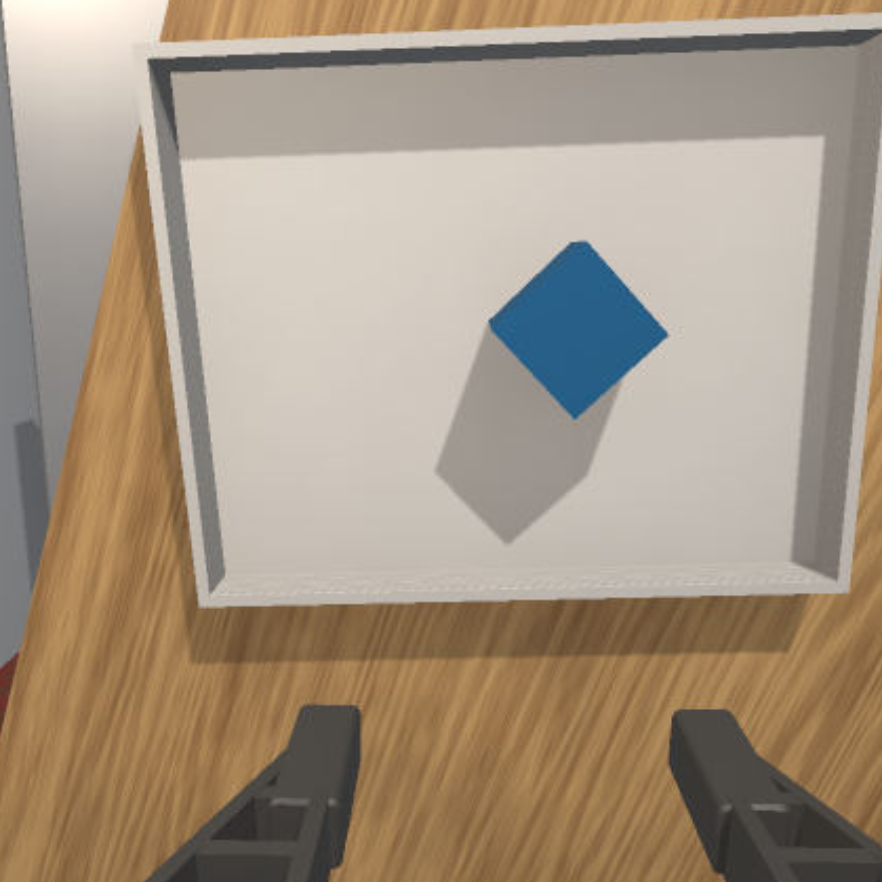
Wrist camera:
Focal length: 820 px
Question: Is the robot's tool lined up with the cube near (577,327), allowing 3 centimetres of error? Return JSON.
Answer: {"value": false}

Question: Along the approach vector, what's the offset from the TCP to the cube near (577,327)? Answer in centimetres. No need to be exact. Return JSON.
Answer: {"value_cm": 14}

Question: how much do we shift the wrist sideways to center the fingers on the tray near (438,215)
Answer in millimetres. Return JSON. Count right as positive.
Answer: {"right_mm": -14}

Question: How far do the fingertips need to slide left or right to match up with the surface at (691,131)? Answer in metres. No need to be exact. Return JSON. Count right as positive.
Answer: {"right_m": 0.07}

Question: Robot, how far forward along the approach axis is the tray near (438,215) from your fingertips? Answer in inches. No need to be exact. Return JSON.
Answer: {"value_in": 7}

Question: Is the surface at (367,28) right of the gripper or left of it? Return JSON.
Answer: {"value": "left"}

